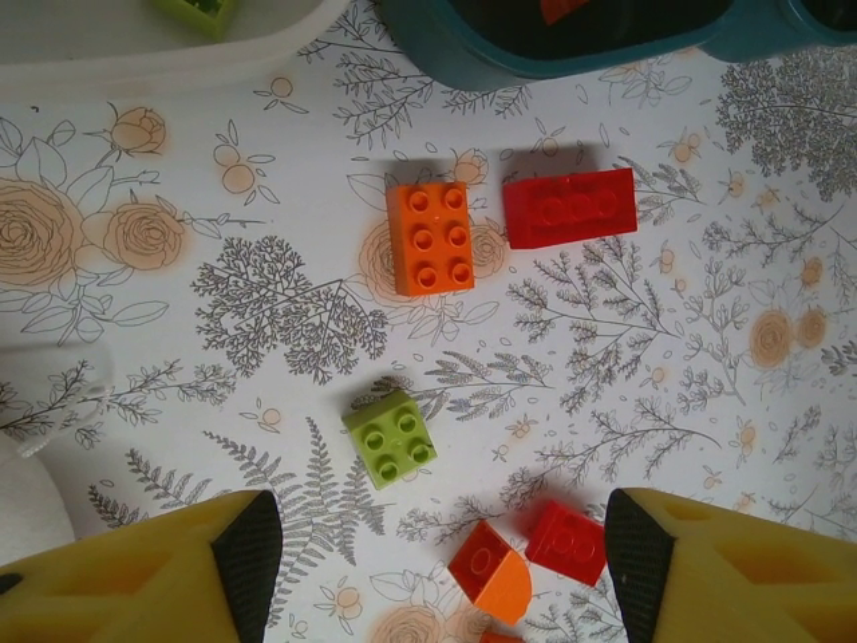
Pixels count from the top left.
width across the light green lego at 394,445: 3 centimetres
width across the orange brick at 426,213: 3 centimetres
measured depth of the orange brick at 426,213: 22 centimetres
